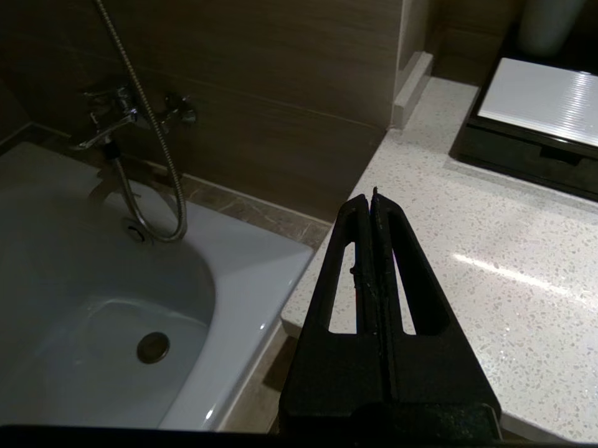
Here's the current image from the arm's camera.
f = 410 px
**Measure the box near <572, 162> to the bathtub near <61, 298>, straight line. Use inches.**
roughly 46.4 inches

**Judging by depth only, is the box near <572, 162> nearer to the viewer than pixel <380, 104>?**
yep

**Depth of the bathtub near <61, 298> from the viewer, in inches?**
roughly 43.8 inches

**please estimate depth for the desk near <497, 262>
Use inches.**
roughly 15.7 inches

**Could you estimate how far pixel <301, 247> is from the camera, in inches?**
roughly 28.4 inches

